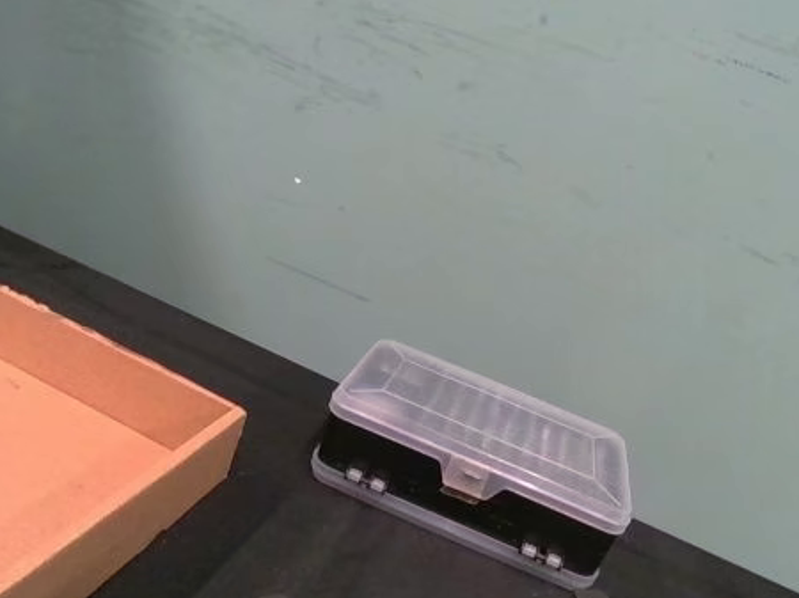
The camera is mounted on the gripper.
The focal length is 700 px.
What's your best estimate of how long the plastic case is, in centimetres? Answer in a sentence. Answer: The estimated length of the plastic case is 15.4cm.
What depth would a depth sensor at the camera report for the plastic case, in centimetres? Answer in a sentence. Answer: From the lens, the plastic case is about 33.8cm away.
